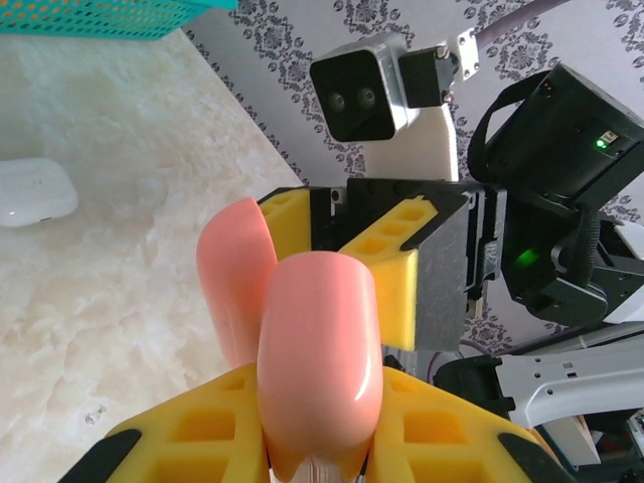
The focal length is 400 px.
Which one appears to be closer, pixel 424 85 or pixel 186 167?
pixel 424 85

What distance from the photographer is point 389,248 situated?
12.8cm

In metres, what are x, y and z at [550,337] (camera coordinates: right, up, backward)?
(0.412, -0.162, -0.685)

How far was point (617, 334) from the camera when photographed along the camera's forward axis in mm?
567

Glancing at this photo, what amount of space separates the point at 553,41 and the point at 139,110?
522 millimetres

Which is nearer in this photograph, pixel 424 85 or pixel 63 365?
pixel 424 85

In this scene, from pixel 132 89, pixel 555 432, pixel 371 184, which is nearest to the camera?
pixel 371 184

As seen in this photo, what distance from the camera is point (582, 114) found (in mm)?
186

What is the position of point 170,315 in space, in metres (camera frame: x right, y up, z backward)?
(-0.118, -0.058, -0.322)

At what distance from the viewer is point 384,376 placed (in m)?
0.078

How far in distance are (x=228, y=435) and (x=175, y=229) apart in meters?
0.326

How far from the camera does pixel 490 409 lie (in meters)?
0.391

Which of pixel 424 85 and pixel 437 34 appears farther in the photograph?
pixel 437 34

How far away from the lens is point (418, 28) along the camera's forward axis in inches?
21.48

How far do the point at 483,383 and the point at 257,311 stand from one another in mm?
395

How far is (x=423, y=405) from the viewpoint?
0.227 ft

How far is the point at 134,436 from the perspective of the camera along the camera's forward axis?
60 millimetres

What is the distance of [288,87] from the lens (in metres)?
0.628

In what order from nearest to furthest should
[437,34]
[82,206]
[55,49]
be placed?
[82,206] → [55,49] → [437,34]

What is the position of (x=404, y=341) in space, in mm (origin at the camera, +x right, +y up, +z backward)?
(29, -31, -127)

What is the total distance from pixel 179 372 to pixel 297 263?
0.894 ft

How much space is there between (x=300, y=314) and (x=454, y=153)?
0.149m

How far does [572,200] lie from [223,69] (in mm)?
573
